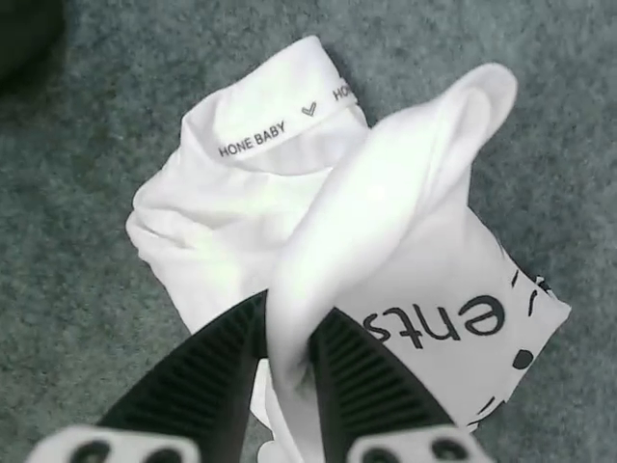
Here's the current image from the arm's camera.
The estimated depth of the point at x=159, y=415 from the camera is 8.2 centimeters.
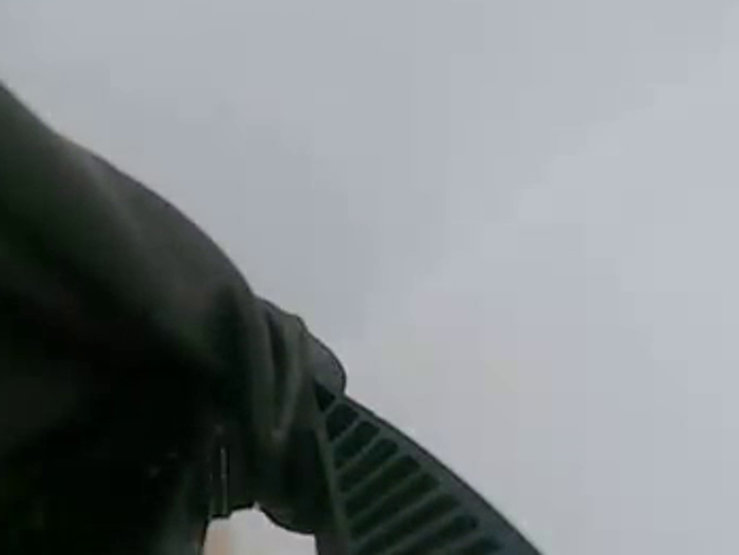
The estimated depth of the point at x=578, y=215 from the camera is 61.8 centimeters.
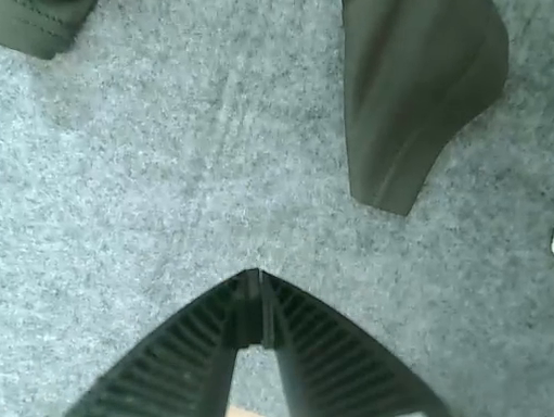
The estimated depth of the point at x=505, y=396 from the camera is 25.4 centimeters.
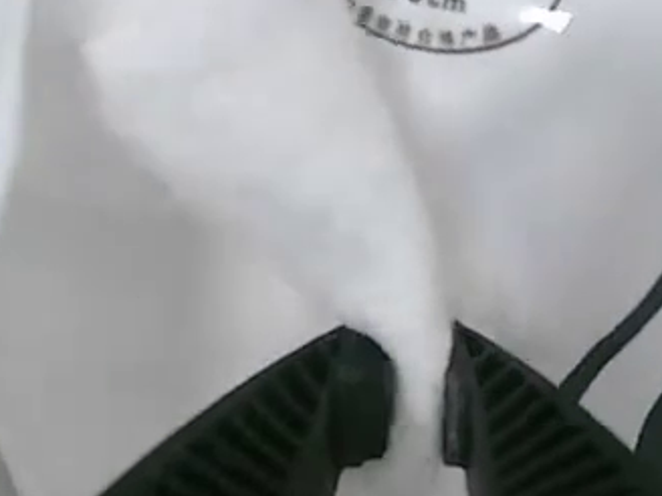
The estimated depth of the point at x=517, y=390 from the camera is 11.3 centimeters.
